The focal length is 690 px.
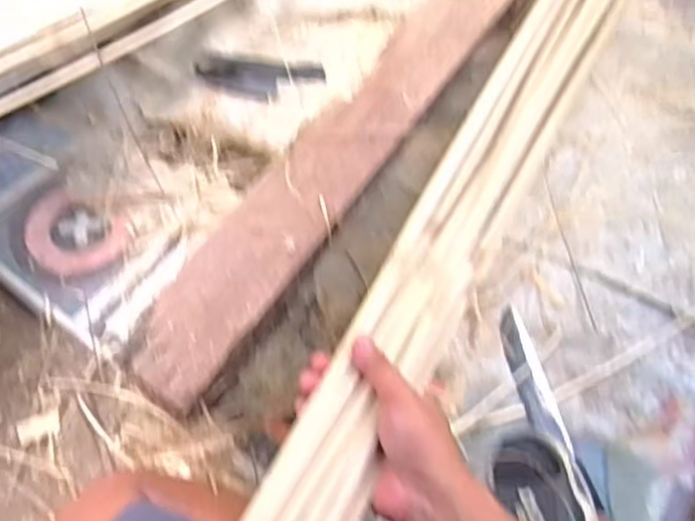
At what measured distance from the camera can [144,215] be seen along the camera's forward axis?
932 millimetres

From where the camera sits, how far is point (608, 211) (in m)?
0.938

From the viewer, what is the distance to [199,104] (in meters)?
0.991

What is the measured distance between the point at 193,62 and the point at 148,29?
0.083 m

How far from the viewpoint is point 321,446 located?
0.499 metres

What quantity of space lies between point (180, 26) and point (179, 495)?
0.731 meters

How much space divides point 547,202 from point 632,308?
0.587ft

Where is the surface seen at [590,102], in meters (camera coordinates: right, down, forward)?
(0.364, -0.240, 1.029)

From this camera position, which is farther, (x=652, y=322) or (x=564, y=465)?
(x=652, y=322)

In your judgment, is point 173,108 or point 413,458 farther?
point 173,108

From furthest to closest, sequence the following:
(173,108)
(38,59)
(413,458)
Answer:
1. (173,108)
2. (38,59)
3. (413,458)

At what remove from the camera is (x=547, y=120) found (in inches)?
28.93

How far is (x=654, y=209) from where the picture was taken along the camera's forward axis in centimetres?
94.5

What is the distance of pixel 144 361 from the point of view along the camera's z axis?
695 millimetres

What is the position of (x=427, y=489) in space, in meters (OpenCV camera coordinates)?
(0.051, 0.148, 0.478)

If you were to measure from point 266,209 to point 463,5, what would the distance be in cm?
43.5

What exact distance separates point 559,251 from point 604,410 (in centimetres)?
20.3

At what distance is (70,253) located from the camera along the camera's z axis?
0.904 m

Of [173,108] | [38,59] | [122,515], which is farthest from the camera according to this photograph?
[173,108]

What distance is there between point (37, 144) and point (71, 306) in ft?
0.915

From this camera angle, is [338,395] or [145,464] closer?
[338,395]

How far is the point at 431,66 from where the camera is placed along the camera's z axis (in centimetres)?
88.6

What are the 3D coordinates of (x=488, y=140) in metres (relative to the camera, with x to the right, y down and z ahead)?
(0.142, -0.123, 0.691)
